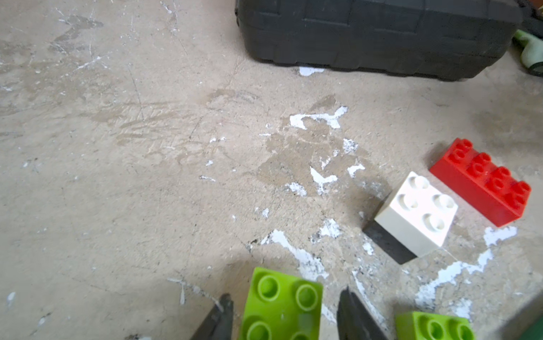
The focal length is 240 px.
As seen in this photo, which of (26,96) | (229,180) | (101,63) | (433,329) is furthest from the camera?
(101,63)

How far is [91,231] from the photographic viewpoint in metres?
0.15

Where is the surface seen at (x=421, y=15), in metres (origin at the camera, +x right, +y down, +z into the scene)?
(0.132, -0.127, 0.200)

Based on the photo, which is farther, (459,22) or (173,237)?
(459,22)

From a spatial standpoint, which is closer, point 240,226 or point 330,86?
point 240,226

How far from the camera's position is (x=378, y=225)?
14.3 centimetres

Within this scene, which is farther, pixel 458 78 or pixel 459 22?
pixel 458 78

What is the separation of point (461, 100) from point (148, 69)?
0.32 metres

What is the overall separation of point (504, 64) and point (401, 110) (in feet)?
0.73

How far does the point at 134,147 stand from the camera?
0.18 meters

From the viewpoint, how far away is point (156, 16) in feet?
0.88

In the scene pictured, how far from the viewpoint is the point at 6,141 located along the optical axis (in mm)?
172

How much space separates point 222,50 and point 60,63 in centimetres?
13.4

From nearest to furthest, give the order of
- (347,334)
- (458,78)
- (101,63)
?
(347,334) < (101,63) < (458,78)

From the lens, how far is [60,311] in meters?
0.13

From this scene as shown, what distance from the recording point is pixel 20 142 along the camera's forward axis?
0.566ft

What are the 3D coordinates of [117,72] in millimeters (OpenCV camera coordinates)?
(-130, -78, 216)

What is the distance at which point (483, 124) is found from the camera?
234mm

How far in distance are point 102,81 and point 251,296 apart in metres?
0.21

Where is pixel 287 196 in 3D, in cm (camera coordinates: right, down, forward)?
(1.2, 1.7, 16.9)

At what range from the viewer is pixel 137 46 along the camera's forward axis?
9.35 inches

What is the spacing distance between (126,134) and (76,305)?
0.10 meters
